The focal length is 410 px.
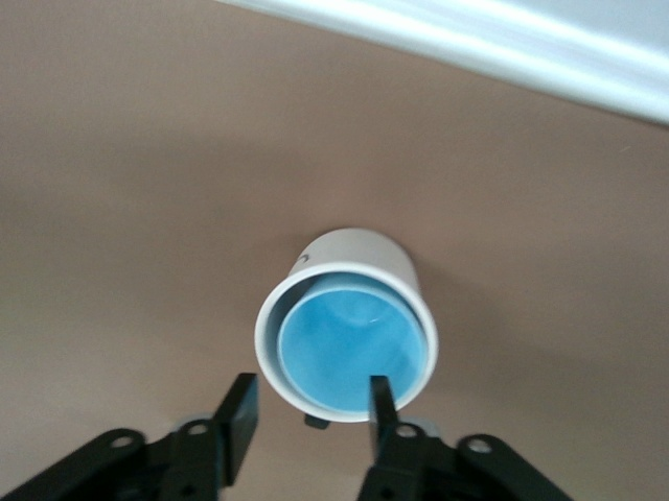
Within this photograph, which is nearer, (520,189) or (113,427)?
(520,189)

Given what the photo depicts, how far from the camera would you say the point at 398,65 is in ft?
0.766

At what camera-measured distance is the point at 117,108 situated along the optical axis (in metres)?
0.261

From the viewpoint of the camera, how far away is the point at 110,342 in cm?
32.5

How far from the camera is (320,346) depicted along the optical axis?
22.7 centimetres

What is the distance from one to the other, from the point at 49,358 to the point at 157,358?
0.324 feet

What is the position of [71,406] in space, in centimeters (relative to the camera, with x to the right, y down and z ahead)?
(-23.4, 13.4, 35.3)

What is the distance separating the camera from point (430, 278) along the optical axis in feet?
0.897

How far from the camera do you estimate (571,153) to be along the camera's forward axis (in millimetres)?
238

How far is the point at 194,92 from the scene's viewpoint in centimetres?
25.2

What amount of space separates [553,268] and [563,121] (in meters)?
0.091

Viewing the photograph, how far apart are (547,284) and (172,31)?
28.4 cm

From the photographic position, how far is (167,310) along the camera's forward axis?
0.307 meters

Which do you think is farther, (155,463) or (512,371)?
(512,371)

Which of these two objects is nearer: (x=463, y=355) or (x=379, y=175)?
(x=379, y=175)

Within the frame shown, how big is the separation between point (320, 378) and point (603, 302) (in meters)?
0.196

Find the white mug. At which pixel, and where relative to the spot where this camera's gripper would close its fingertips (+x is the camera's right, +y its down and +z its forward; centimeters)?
(355, 273), offset (1.9, -5.3, 3.0)

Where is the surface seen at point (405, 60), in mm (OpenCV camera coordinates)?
(39, -113, 232)
